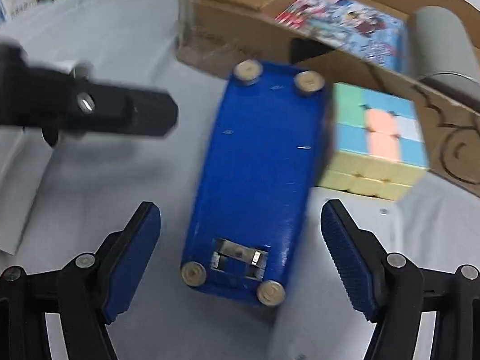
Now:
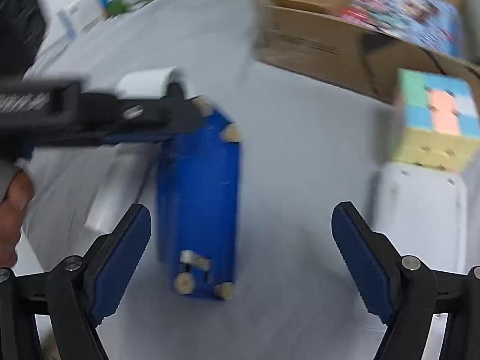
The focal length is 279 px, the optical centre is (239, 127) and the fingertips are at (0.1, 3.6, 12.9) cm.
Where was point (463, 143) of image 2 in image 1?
[401, 170]
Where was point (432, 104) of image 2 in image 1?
[369, 124]
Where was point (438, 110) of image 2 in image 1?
[375, 131]
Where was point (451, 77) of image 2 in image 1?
[393, 95]
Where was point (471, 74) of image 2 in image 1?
[417, 93]
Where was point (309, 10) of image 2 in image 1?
[240, 10]
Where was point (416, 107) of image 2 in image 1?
[350, 127]
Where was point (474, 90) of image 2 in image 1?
[418, 111]
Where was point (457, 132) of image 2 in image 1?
[395, 158]
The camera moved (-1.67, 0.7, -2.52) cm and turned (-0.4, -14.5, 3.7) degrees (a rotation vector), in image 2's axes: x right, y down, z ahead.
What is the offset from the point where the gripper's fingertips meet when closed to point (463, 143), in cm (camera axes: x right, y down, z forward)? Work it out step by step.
Same point in image 1: (401, 170)
Lens distortion: too large to triangulate
Estimated depth ≈ 13.5 cm
Right of the camera ≈ 14.2 cm
Down from the camera ≈ 1.0 cm
From the fingertips = (right, down, depth) - fingertips = (14.2, 1.0, 13.5) - (0.1, 3.6, 12.9) = (14.1, -2.6, 0.6) cm
Between the fingers? no
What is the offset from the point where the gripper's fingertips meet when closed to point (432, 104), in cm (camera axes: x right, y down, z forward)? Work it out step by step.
Same point in image 1: (369, 124)
Lens distortion: too large to triangulate
Estimated depth ≈ 15.0 cm
Right of the camera ≈ 12.6 cm
Down from the camera ≈ -1.5 cm
From the fingertips = (right, down, depth) - fingertips = (12.6, -1.5, 15.0) - (0.1, 3.6, 12.9) = (12.5, -5.1, 2.1) cm
Between the fingers? no
